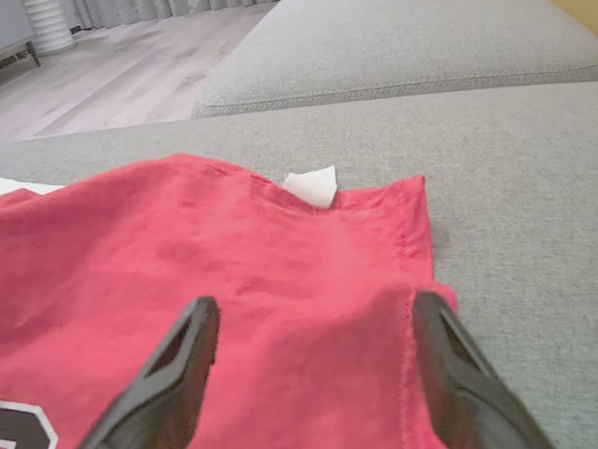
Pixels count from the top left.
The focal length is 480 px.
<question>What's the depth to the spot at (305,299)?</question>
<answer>175 mm.</answer>
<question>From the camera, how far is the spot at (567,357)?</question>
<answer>162 mm.</answer>
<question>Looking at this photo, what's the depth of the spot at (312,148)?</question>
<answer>325 mm.</answer>
